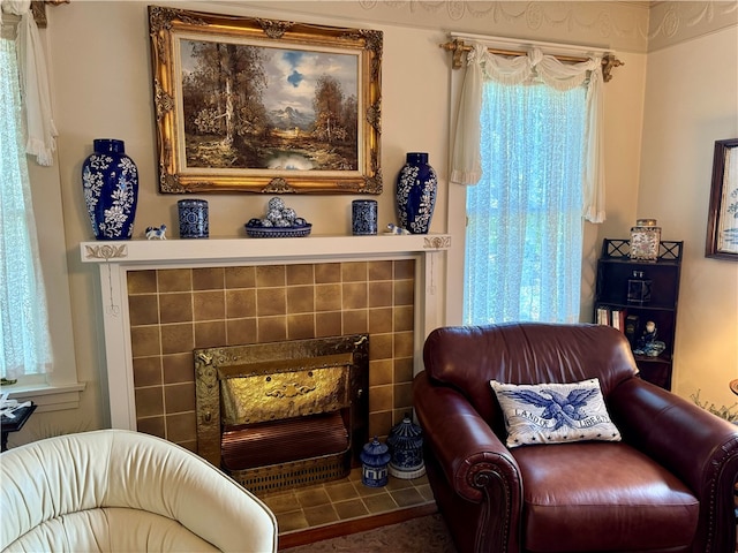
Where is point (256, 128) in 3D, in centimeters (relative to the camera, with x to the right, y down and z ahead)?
(-54, -71, 247)

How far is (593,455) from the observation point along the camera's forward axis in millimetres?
1990

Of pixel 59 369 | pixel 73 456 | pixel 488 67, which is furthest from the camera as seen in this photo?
pixel 488 67

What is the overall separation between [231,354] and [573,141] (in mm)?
2271

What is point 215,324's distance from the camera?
2.49 m

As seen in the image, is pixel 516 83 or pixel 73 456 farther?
pixel 516 83

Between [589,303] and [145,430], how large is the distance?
105 inches

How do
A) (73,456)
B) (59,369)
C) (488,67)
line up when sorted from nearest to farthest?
(73,456), (59,369), (488,67)

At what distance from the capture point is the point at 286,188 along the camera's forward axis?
100 inches

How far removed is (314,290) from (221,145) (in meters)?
0.83

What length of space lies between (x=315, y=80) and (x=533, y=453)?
77.0 inches

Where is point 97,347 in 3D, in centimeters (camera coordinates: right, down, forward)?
(-125, 33, 237)

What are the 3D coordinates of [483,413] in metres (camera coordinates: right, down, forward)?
(0.50, 0.60, 2.26)

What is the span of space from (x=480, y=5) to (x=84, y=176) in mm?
2147

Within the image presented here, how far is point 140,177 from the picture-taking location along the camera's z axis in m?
2.35

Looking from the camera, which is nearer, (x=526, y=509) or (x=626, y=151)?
(x=526, y=509)

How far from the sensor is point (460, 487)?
1.72 metres

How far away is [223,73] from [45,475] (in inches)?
69.6

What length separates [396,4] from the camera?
2.61 metres

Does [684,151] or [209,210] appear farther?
[684,151]

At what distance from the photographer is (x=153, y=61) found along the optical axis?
2.27 metres

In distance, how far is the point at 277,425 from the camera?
2.65m

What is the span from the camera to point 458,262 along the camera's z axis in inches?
114
